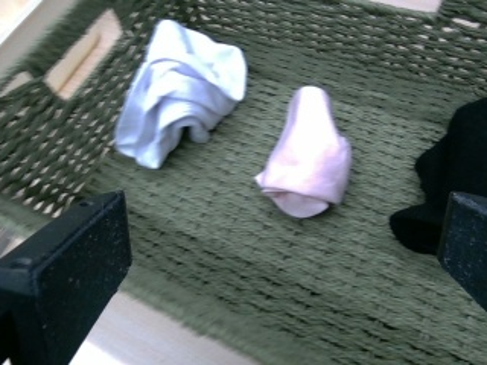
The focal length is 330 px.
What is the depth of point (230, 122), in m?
0.306
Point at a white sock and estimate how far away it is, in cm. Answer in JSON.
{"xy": [180, 92], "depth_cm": 25.0}
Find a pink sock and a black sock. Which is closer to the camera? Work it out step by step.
Pink sock: pixel (309, 152), depth ≈ 23.1 cm
Black sock: pixel (475, 161), depth ≈ 19.8 cm
Depths: 19.8 < 23.1
Answer: black sock
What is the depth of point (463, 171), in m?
0.200
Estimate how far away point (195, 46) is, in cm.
28.1
